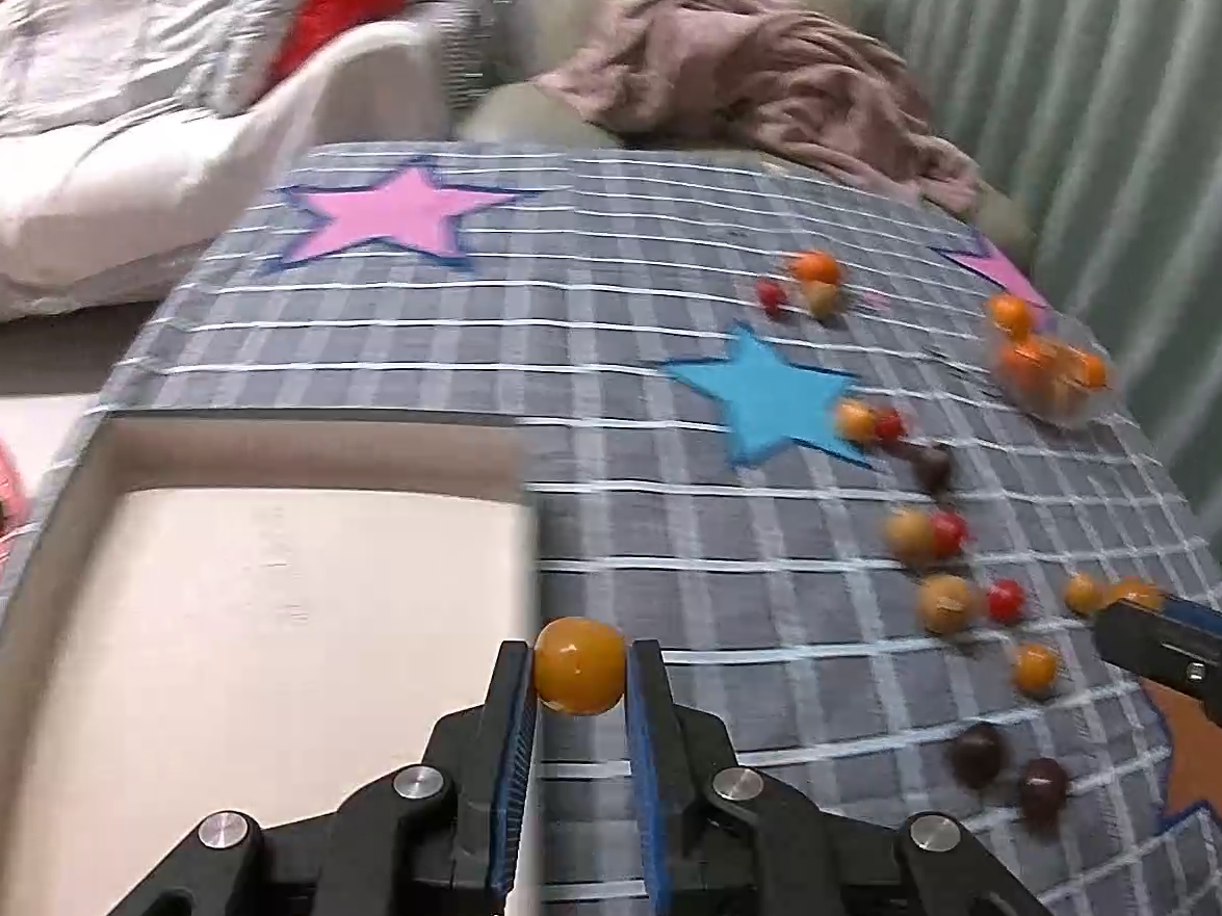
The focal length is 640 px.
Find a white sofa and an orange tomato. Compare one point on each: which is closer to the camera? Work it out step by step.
White sofa: pixel (86, 139), depth ≈ 86.5 cm
Orange tomato: pixel (580, 664), depth ≈ 11.4 cm
Comparison: 11.4 < 86.5
Closer to the camera: orange tomato
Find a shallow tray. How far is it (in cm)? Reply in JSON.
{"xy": [242, 638], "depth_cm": 21.6}
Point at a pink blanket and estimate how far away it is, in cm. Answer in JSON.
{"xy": [762, 67], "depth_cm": 82.7}
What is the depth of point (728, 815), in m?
0.074
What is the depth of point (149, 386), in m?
0.303
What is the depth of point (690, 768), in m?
0.084
